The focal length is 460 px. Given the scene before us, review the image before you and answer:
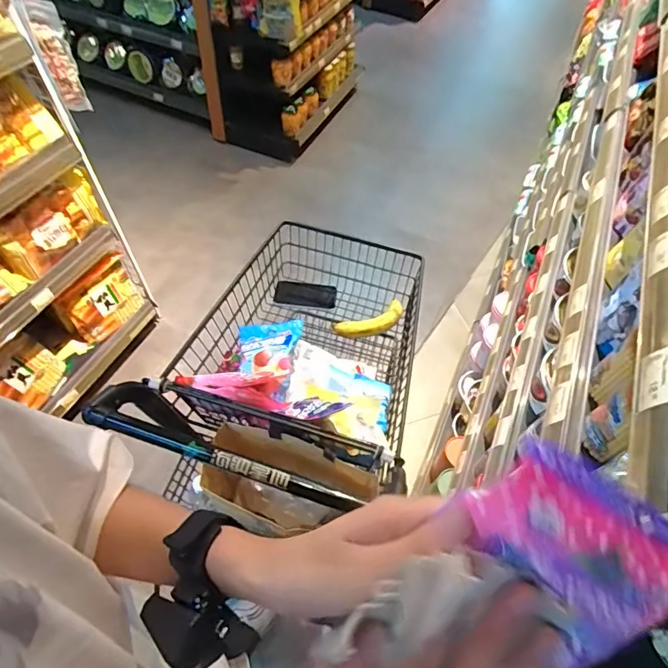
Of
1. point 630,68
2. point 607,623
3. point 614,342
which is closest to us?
point 607,623

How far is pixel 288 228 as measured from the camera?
1.116 meters

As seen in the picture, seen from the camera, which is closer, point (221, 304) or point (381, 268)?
point (221, 304)

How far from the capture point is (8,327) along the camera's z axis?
1.383 meters

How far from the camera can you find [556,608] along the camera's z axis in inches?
8.94

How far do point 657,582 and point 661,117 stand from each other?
0.755m

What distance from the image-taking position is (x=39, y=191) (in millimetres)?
1294

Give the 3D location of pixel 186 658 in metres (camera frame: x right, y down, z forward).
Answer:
(-0.091, 0.200, 0.283)

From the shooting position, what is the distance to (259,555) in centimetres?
28.7

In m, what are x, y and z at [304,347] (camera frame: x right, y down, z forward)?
(-0.068, 0.032, 1.069)

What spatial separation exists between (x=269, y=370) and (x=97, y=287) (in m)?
1.002

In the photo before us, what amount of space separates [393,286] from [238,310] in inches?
15.56

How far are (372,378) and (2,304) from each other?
1093 mm

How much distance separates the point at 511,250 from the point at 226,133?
166.5 cm

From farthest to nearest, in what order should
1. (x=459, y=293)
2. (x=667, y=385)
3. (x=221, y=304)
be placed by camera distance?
(x=459, y=293)
(x=221, y=304)
(x=667, y=385)

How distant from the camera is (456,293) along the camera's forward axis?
2246 mm

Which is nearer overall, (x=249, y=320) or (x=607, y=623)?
(x=607, y=623)

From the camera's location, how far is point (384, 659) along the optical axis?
0.231 meters

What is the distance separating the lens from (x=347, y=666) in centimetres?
24.6

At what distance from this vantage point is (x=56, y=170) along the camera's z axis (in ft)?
4.273

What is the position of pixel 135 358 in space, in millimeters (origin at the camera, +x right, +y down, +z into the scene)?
(-872, 108, 2018)

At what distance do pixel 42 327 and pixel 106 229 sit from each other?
38.8 centimetres
